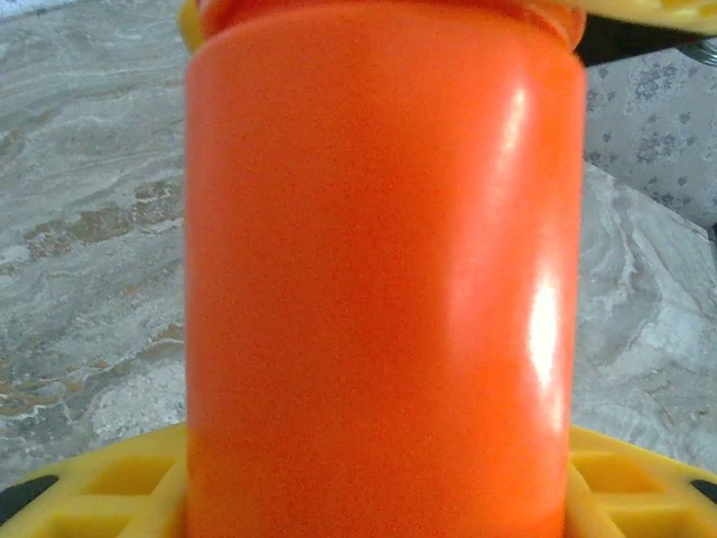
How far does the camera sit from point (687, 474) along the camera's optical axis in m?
0.062

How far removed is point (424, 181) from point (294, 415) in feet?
0.101

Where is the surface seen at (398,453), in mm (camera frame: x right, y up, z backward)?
(4, -21, -51)

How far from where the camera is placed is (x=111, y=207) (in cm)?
28.9

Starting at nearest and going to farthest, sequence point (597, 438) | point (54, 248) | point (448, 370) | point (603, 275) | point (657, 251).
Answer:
point (448, 370), point (597, 438), point (54, 248), point (603, 275), point (657, 251)

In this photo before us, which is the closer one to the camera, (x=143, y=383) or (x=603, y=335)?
(x=143, y=383)

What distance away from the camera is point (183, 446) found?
2.82 inches

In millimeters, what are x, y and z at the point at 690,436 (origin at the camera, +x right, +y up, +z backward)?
(249, -127, -331)

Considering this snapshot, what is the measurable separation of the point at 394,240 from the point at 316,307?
0.012 metres

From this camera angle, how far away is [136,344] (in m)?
0.240

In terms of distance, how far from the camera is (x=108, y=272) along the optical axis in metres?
0.260

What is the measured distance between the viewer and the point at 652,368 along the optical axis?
36.4 centimetres

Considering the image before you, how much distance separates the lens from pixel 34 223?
0.264m

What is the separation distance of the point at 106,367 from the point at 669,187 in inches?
27.13

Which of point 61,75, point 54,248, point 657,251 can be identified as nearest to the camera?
point 54,248

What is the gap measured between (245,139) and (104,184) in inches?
11.74

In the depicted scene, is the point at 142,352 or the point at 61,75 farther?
the point at 61,75

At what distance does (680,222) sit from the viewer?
1.787ft

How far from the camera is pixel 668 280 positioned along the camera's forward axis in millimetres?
454

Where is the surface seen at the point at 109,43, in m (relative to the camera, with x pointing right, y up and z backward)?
(-0.231, 0.205, -0.394)

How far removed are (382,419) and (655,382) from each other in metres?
0.392

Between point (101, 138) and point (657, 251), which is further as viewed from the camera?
point (657, 251)
